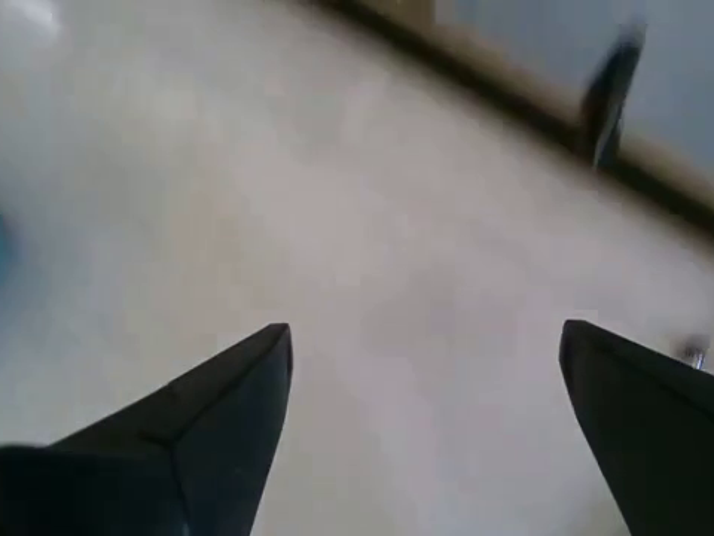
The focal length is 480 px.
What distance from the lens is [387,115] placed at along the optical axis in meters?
0.314

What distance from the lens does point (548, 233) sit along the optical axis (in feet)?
0.967

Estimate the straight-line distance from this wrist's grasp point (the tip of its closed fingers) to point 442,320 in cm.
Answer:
19.6

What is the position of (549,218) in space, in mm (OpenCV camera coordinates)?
(121, -31, 295)

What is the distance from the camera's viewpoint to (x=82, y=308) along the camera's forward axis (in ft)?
1.096

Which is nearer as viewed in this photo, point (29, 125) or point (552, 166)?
point (552, 166)

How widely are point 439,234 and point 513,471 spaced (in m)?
0.152

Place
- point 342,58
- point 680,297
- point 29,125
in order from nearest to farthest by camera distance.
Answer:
point 680,297 < point 342,58 < point 29,125

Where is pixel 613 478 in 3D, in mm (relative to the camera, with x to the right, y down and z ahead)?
(47, 39, 86)

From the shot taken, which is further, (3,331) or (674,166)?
(3,331)

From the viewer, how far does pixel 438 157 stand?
30.7 cm

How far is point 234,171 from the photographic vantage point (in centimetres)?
32.6

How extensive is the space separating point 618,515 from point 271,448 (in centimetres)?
27.7

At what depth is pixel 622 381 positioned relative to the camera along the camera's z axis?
8.1cm

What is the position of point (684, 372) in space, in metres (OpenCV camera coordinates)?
(0.054, 0.017, 0.076)

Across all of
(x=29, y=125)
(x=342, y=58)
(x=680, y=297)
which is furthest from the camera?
(x=29, y=125)

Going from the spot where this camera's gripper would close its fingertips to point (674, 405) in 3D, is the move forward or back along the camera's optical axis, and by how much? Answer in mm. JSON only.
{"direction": "back", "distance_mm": 40}

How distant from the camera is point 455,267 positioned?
11.86 inches

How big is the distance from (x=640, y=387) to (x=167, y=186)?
318 mm

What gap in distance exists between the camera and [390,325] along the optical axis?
305 millimetres

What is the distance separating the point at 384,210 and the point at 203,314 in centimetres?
13.7

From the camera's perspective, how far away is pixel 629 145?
28.2 centimetres

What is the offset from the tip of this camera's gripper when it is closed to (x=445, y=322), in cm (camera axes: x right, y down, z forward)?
(4.0, 1.6, 19.1)

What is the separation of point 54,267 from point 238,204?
0.137m

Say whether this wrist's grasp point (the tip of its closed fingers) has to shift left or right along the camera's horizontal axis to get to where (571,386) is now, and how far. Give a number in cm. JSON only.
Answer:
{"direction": "right", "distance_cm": 3.0}

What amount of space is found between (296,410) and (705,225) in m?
0.276

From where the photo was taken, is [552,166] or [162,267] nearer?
[552,166]
